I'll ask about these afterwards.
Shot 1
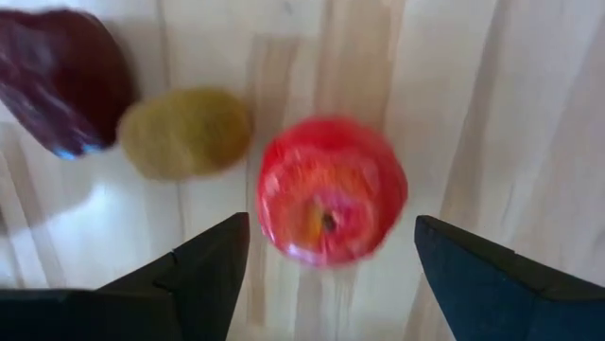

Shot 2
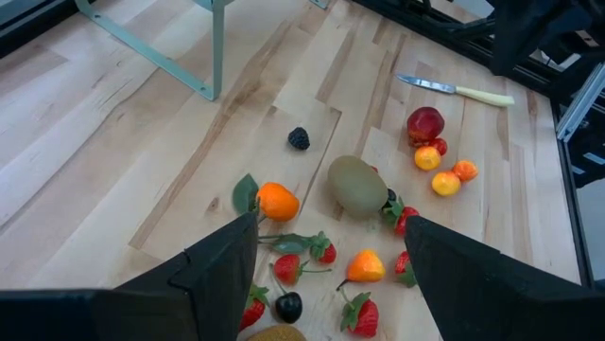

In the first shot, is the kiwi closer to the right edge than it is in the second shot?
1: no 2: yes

1: no

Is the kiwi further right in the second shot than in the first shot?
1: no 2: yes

2: yes

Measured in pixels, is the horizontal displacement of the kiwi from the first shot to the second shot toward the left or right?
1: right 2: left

1: right

